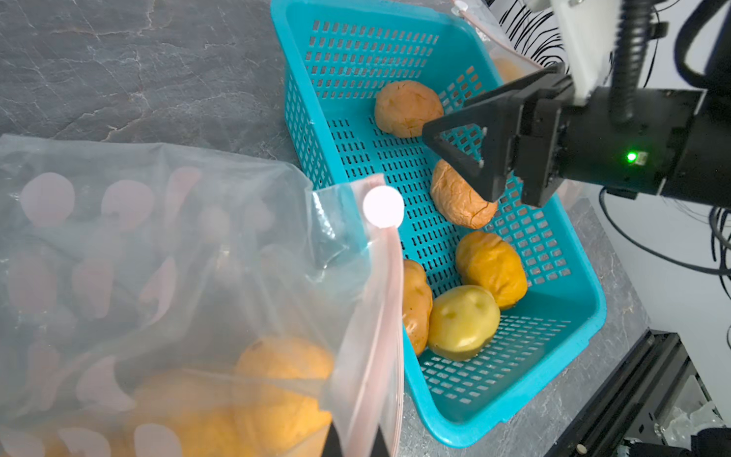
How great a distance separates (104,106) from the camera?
271 mm

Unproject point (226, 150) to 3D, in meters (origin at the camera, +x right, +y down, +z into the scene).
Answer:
(-0.133, -0.069, 0.311)

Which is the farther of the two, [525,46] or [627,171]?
[525,46]

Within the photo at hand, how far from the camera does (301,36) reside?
0.300m

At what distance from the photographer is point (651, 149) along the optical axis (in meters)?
0.192

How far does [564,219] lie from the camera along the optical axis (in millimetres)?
360

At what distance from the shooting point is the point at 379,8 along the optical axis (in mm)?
326

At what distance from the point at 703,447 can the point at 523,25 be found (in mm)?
714

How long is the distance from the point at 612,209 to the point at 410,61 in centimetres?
50.6

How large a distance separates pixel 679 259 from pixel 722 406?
0.822ft

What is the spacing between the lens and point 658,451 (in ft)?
1.293

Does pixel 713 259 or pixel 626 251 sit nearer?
pixel 713 259

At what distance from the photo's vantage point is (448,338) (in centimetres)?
29.9

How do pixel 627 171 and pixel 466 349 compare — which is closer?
pixel 627 171

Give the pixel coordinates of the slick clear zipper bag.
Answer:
[113,276]

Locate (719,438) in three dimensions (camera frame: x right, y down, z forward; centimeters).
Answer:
(37.4, 20.8, 35.5)

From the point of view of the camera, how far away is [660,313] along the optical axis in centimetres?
62.1

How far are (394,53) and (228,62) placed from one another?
17.9 centimetres
